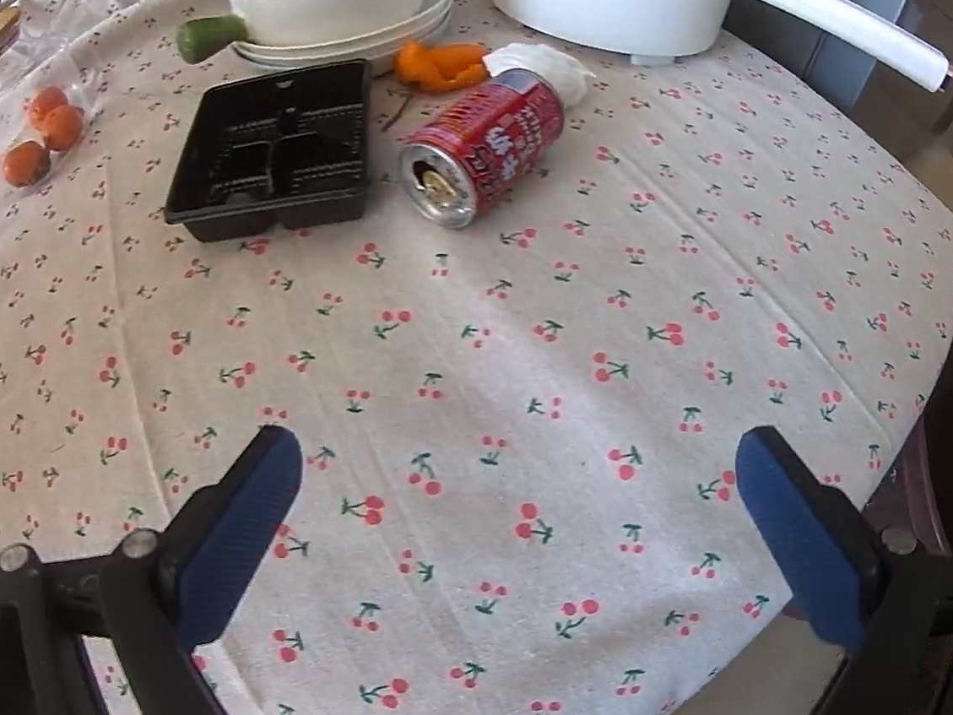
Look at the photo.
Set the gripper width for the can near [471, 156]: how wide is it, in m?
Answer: 0.050 m
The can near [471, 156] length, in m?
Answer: 0.095 m
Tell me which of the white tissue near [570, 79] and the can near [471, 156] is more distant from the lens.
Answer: the white tissue
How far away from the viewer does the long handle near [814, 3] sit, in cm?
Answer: 32.7 cm
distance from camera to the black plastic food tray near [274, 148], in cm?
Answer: 25.8 cm
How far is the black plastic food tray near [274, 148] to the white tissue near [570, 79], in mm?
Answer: 186 mm
